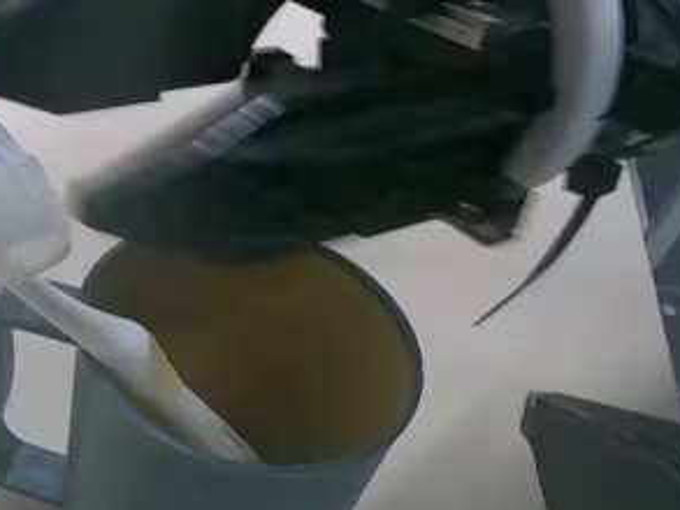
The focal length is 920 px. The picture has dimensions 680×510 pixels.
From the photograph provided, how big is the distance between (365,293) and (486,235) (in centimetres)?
4.0

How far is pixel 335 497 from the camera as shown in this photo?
20.4cm

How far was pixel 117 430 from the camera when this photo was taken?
19.3cm

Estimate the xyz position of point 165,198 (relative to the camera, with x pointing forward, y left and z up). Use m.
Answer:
(0.151, 0.029, 0.009)

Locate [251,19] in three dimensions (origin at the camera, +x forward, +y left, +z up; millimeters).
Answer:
(209, 20, 52)

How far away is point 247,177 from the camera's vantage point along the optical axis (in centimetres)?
15.4

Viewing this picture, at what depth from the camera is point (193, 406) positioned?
0.196 m

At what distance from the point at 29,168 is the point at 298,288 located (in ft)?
0.310

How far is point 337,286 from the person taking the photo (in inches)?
9.33

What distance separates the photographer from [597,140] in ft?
0.732

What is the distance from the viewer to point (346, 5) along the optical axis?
190 mm

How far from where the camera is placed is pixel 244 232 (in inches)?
6.30

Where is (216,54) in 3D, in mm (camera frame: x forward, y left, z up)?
(209, 28, 45)

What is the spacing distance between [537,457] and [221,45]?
134 millimetres

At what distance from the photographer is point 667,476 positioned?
7.8cm

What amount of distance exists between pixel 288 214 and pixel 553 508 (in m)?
0.078

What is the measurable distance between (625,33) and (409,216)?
0.200ft
